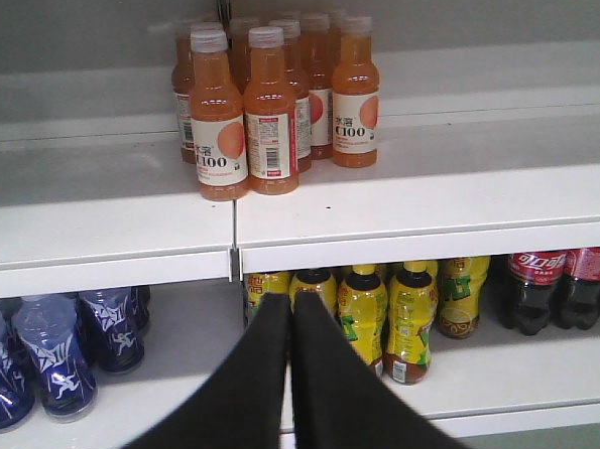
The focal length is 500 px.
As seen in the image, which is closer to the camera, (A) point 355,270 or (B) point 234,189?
(B) point 234,189

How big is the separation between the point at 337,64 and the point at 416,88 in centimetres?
21.2

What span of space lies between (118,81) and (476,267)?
61.2 cm

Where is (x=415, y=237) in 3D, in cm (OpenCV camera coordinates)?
(12.5, 1.4, 54.0)

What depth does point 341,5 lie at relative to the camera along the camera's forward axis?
0.751 metres

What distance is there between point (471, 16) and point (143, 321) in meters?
0.716

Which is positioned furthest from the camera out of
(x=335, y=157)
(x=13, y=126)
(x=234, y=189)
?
(x=13, y=126)

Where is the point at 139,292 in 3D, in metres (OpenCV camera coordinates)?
(-0.259, 0.110, 0.809)

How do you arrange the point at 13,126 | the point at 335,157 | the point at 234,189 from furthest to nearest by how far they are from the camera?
the point at 13,126 > the point at 335,157 > the point at 234,189

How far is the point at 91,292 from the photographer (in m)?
0.683

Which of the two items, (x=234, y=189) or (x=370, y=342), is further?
(x=370, y=342)

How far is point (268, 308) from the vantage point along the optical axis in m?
0.108

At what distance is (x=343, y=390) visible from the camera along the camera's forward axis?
7.7 centimetres

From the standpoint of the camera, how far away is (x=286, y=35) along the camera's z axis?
1.930 ft

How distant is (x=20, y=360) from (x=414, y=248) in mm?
546

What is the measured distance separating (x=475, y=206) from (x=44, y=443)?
2.066 feet

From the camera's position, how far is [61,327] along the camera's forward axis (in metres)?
0.641

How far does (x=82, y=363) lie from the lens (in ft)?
2.261

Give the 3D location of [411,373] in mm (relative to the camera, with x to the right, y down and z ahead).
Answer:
(158, 212, 721)

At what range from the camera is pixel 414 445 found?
62mm

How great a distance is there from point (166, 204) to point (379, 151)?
32.7 cm

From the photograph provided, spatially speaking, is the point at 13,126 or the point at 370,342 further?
the point at 13,126

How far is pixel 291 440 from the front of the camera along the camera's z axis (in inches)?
26.59
